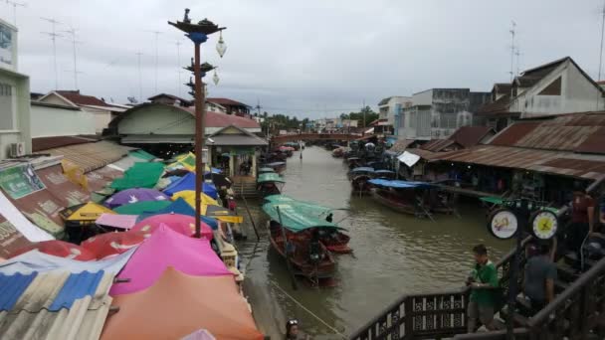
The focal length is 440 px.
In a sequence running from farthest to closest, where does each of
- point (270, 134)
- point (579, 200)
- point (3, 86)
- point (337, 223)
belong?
1. point (270, 134)
2. point (337, 223)
3. point (3, 86)
4. point (579, 200)

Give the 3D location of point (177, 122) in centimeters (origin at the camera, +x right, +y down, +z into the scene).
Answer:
(-921, -349, 3275)

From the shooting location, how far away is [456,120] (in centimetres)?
4159

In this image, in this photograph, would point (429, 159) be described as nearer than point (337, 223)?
No

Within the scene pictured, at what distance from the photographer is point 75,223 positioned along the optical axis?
12273 mm

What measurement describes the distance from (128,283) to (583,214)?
23.9 feet

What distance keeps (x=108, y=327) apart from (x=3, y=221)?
5.74m

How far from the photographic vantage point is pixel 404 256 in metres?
19.1

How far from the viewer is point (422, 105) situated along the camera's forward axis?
43.2 metres

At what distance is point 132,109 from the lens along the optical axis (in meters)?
31.9

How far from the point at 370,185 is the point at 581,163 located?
17.2 m

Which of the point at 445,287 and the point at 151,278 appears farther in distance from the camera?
the point at 445,287

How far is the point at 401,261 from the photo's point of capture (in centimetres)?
1845

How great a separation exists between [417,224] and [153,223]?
1749 cm

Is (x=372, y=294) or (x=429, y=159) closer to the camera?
(x=372, y=294)

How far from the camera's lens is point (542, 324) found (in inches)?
215

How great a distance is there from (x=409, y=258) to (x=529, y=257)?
39.7ft

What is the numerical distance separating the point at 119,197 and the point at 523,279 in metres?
12.5

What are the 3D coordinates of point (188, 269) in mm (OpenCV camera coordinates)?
(-1911, 1677, 7445)

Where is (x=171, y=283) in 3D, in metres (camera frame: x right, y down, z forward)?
(-1.96, 1.71, 6.65)

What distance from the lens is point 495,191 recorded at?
27438 mm

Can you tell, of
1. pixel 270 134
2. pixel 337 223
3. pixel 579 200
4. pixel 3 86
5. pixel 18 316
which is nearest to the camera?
pixel 18 316

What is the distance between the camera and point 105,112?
3575 cm
